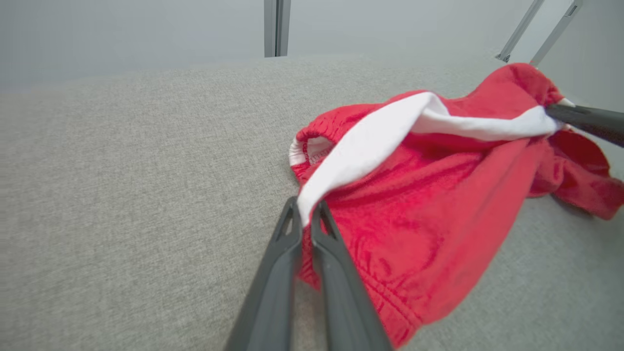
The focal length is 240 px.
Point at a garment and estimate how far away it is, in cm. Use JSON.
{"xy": [425, 164], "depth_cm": 15.5}
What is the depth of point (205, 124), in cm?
19.7
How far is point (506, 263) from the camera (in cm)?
15.3
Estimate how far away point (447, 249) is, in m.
0.115
